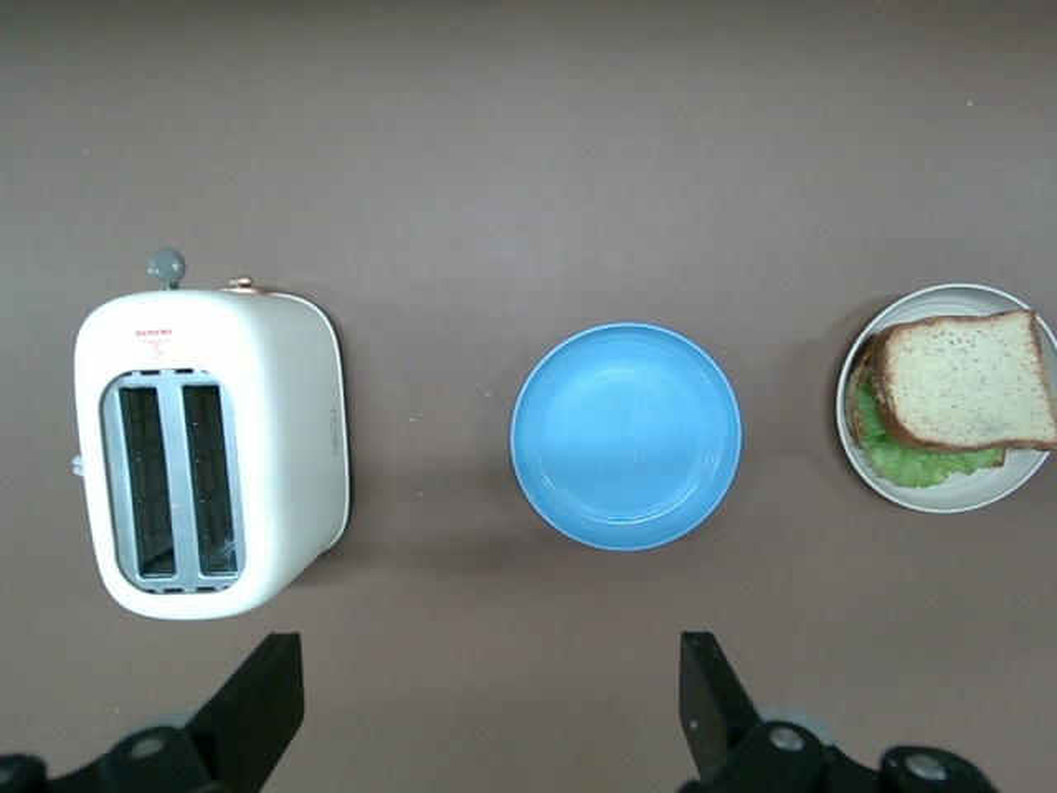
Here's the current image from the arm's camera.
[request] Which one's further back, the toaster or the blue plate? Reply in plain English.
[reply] The blue plate is deeper.
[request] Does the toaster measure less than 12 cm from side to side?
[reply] No.
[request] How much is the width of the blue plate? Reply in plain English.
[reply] Roughly 20.0 cm.
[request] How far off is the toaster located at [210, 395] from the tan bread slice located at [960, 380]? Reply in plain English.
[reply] I get 56.5 cm.
